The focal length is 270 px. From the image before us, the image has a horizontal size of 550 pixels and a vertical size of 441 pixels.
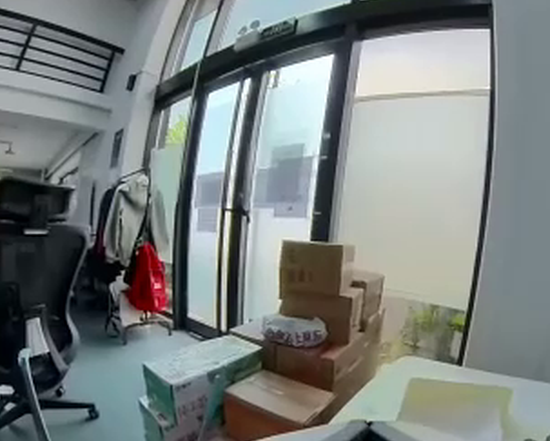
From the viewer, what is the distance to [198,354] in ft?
2.54

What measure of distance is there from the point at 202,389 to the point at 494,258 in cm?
113.1

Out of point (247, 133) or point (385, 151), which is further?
point (247, 133)

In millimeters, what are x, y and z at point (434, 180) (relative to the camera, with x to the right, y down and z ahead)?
(842, -255, 1347)

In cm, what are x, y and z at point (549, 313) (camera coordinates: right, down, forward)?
(104.6, 30.9, 67.3)

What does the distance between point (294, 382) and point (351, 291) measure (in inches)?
15.56

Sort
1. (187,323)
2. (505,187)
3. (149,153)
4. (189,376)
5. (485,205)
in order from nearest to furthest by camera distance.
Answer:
(189,376)
(505,187)
(485,205)
(187,323)
(149,153)

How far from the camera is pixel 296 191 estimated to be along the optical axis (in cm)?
192.7

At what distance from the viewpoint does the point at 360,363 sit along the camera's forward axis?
0.95 meters

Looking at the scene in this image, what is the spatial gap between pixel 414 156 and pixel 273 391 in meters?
1.40

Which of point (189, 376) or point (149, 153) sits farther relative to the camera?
point (149, 153)

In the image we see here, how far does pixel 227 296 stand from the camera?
7.258 feet

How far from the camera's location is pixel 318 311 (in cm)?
89.5

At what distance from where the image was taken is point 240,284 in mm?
2150

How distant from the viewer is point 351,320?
2.821 feet

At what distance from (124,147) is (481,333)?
12.531 ft

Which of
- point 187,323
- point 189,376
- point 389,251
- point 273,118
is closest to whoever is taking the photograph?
point 189,376

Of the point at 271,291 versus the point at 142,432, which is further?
the point at 271,291

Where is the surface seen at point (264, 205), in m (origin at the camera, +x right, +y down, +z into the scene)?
(-0.081, -0.108, 2.118)

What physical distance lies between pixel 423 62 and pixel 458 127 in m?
0.52

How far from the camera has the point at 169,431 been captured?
60.2 cm

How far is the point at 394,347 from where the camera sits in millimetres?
1346

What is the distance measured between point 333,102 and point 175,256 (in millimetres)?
1987
